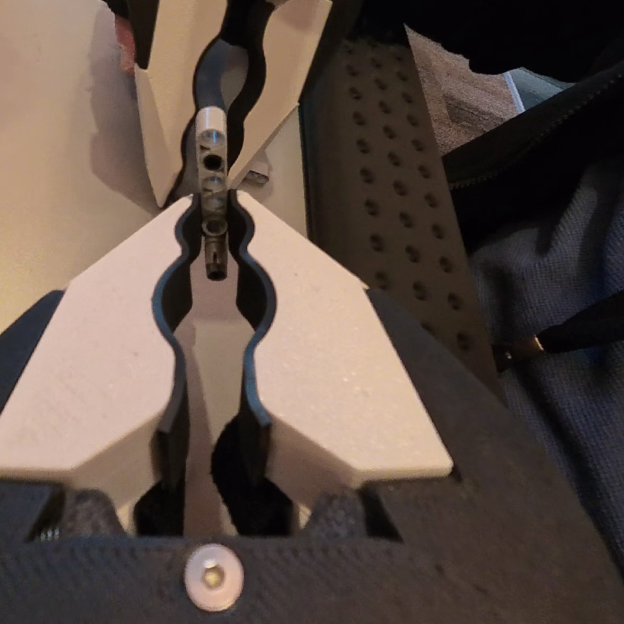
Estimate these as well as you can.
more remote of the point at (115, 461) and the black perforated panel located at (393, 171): black perforated panel located at (393, 171)
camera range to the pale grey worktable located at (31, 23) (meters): 0.20
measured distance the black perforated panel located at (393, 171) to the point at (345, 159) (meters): 0.03
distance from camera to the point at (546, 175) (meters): 0.31
